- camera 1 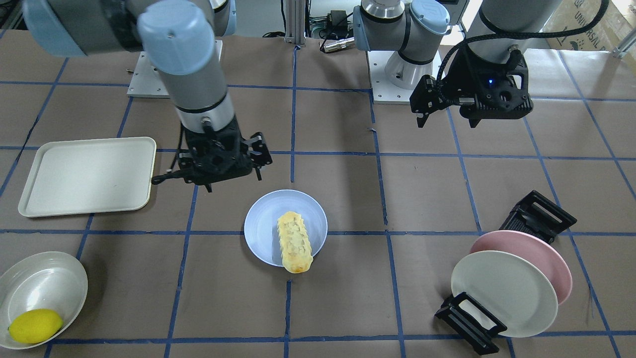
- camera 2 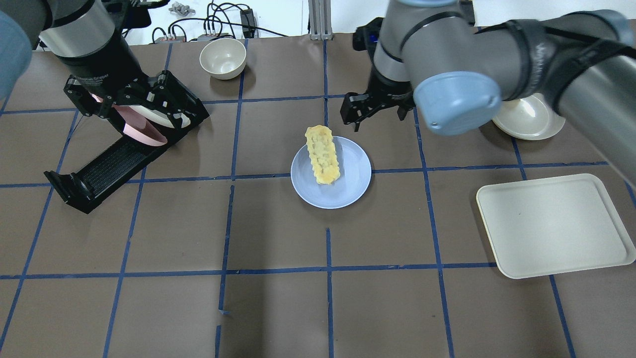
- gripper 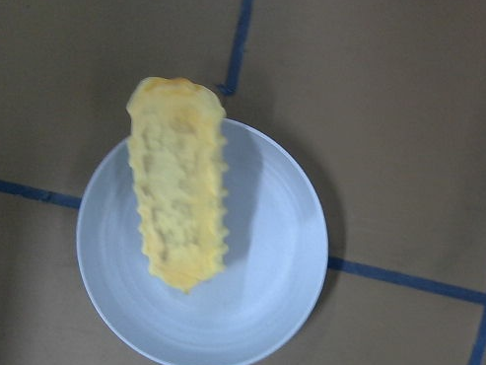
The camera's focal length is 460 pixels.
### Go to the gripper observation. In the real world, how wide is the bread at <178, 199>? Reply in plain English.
The real-world width of the bread at <178, 199> is close to 2.5 in.

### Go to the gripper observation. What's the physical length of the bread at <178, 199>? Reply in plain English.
The estimate for the length of the bread at <178, 199> is 6.0 in.

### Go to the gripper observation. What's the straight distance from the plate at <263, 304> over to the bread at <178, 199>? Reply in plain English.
The distance separating the plate at <263, 304> and the bread at <178, 199> is roughly 4.4 in.

